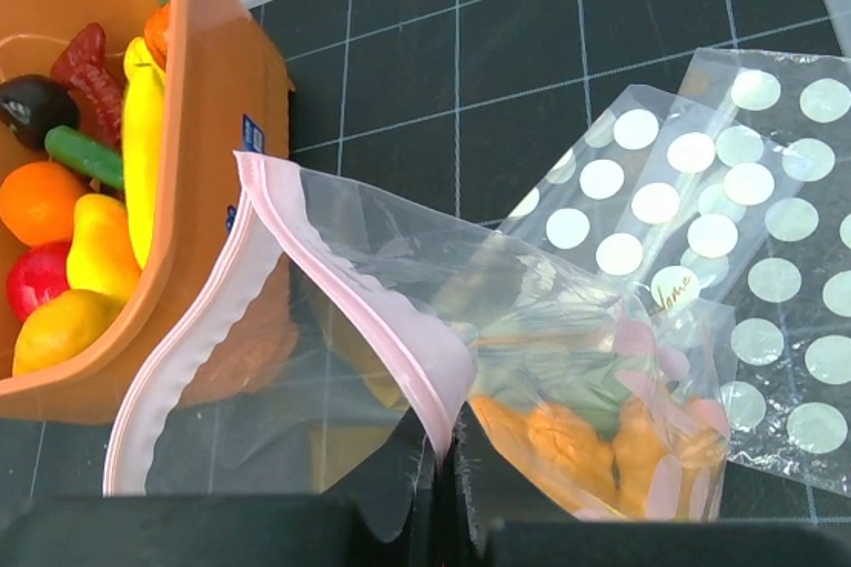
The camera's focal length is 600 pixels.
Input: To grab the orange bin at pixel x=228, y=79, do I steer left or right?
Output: left
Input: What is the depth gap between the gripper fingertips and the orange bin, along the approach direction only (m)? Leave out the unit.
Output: 0.335
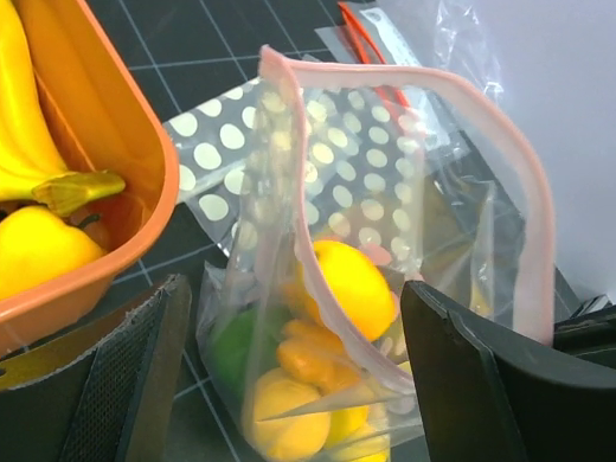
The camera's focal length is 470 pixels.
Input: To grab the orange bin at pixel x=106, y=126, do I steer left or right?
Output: left
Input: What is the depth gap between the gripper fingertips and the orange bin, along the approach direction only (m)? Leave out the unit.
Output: 0.181
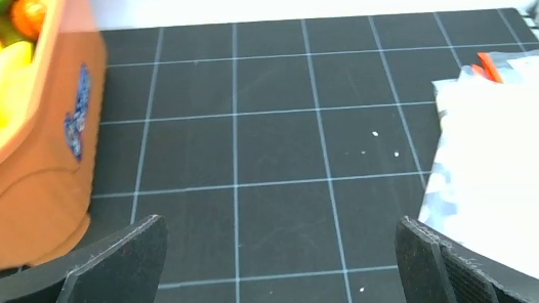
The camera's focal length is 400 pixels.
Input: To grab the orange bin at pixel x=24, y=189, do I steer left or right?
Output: left
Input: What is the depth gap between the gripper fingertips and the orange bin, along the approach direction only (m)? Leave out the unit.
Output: 0.105
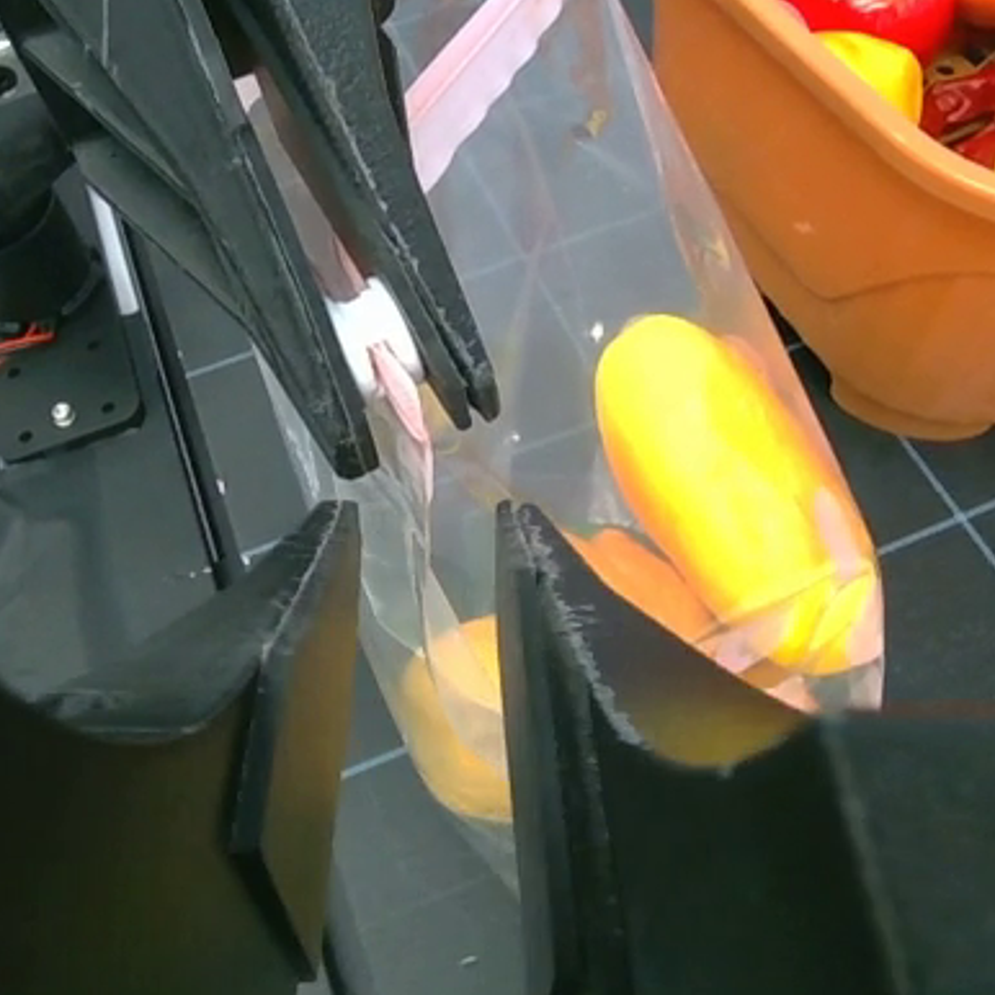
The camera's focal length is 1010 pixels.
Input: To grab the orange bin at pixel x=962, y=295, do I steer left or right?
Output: right
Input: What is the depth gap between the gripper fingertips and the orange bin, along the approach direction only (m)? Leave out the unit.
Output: 0.169
